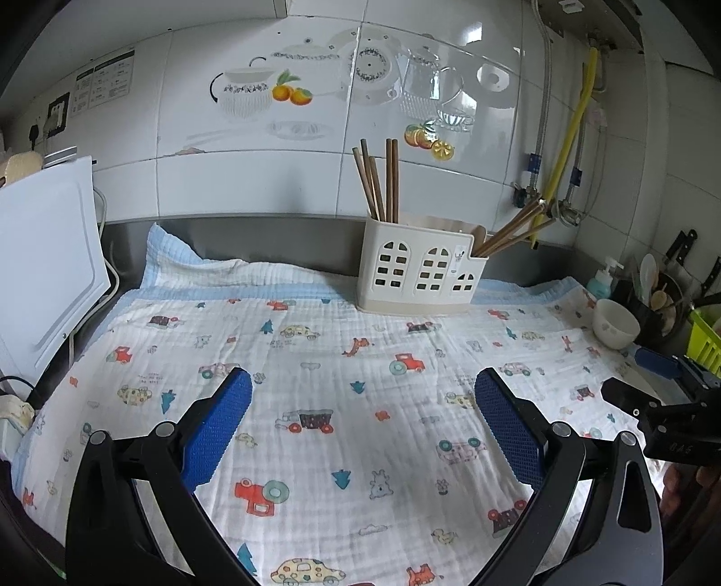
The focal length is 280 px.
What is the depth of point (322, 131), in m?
0.391
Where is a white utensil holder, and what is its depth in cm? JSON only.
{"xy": [419, 267], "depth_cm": 38.8}
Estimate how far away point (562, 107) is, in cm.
41.2
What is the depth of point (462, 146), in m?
0.443
